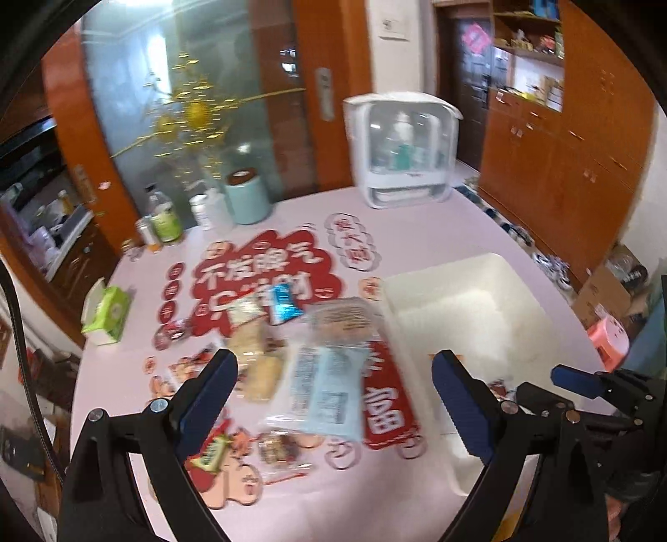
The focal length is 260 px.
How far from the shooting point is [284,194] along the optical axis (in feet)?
2.566

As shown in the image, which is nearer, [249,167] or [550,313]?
[550,313]

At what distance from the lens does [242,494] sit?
0.247m

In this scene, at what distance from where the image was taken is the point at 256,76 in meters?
0.496

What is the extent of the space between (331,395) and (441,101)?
2.194ft

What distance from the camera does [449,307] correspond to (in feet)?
1.396

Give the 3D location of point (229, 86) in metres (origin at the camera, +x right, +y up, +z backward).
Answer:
(-0.270, 0.520, -0.492)

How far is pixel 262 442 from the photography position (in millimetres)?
278

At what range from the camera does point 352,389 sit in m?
0.317

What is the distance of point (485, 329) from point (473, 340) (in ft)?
0.121

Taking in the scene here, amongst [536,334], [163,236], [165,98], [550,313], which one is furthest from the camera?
[163,236]

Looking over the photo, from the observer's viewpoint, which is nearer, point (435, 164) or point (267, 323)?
point (267, 323)

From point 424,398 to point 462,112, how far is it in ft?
10.863

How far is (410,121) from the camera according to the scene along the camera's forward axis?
1.723 ft

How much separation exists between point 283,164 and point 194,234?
0.344 meters

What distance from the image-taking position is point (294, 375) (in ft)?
1.086

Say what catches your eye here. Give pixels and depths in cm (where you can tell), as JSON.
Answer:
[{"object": "pink table", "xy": [417, 233], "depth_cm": 58.0}, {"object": "white bin", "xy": [517, 292], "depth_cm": 35.1}, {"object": "small blue packet", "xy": [285, 302], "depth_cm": 45.3}, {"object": "clear bag", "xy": [342, 322]}]

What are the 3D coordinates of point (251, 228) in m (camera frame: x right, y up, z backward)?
(-0.217, 0.145, -0.658)
